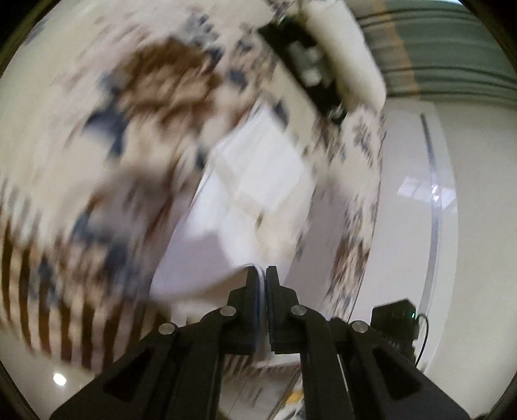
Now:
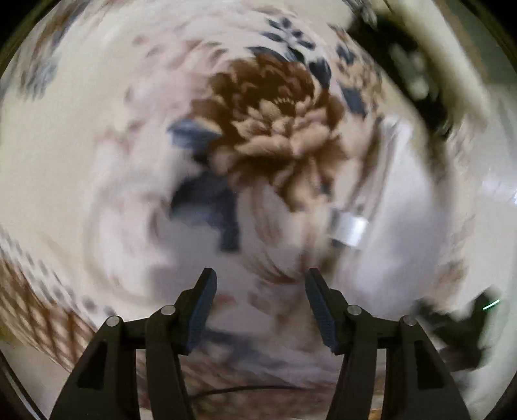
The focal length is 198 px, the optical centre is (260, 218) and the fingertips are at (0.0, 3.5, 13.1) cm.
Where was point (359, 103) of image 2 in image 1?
[241, 80]
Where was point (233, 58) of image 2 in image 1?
[152, 40]
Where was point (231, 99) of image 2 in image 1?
[142, 64]
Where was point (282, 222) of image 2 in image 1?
[156, 145]
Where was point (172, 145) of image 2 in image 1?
[96, 89]
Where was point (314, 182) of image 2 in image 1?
[185, 124]
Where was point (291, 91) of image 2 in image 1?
[183, 64]
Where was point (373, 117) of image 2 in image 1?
[253, 91]
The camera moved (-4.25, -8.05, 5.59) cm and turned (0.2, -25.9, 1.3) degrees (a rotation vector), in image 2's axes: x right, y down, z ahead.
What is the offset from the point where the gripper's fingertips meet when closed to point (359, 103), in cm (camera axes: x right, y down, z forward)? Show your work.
Same point in image 1: (241, 80)
Lens distortion: too large to triangulate
Depth by eye ≈ 19.5 cm
Right of the camera ≈ 12.5 cm
Down from the camera ≈ -14.4 cm
Offset = (right, down, depth) - fingertips = (12.5, -14.4, 19.5) - (0.0, 3.5, 13.1) = (12.5, -17.9, 6.4) cm
Between the fingers? no
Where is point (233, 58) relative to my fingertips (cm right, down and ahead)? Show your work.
Same point in image 1: (152, 40)
Lens distortion: too large to triangulate
Depth by eye ≈ 13.8 cm
Right of the camera ≈ -2.5 cm
Down from the camera ≈ -14.8 cm
Offset = (right, down, depth) - fingertips = (-2.5, -14.8, 13.8) - (0.0, 3.5, 13.1) = (-2.5, -18.3, 0.7) cm
Between the fingers? no
